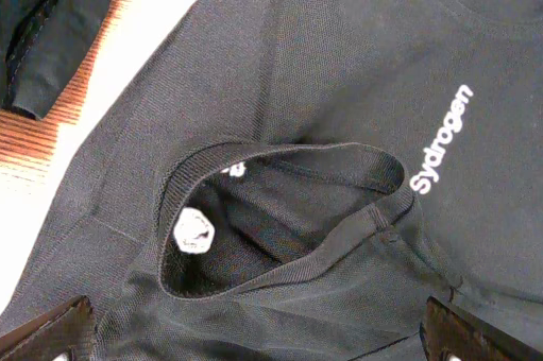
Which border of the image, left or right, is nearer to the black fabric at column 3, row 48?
left

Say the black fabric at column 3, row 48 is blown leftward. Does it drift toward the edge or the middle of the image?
the edge

